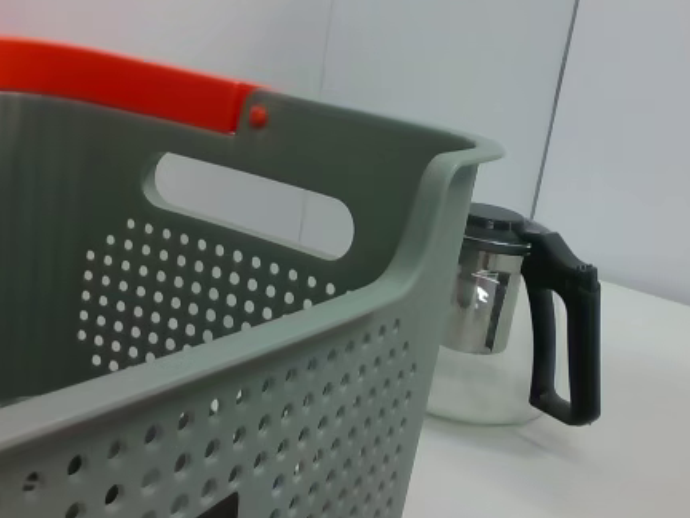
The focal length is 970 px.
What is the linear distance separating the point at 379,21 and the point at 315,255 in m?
0.328

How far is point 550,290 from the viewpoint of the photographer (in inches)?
22.20

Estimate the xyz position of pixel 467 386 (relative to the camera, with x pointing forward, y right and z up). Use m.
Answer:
(0.589, 0.074, -0.077)

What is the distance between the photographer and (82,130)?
1.483 ft

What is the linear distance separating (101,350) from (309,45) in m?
0.264

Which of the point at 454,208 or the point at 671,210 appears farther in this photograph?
the point at 671,210

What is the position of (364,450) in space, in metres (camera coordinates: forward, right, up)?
(0.309, 0.006, -0.061)

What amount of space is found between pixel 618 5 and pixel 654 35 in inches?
1.74

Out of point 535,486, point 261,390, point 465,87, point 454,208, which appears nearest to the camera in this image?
point 261,390

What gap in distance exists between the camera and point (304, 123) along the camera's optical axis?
402 mm

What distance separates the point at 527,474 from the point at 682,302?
473 millimetres

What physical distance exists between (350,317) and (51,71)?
261 mm

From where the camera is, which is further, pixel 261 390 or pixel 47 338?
pixel 47 338

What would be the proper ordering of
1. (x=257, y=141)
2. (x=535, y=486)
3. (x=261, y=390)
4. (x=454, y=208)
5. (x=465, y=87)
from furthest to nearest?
(x=465, y=87) → (x=535, y=486) → (x=257, y=141) → (x=454, y=208) → (x=261, y=390)

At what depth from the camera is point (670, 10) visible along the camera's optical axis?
90.0 centimetres

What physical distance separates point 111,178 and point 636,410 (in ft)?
1.279

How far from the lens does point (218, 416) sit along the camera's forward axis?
226 mm

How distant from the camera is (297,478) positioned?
0.271m

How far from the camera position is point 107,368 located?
0.470m

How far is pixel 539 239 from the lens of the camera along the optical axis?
22.06 inches

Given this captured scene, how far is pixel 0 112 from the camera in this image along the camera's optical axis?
0.442 m

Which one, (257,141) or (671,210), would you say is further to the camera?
(671,210)

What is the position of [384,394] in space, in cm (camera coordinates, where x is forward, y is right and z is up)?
(31.1, 1.2, -4.3)
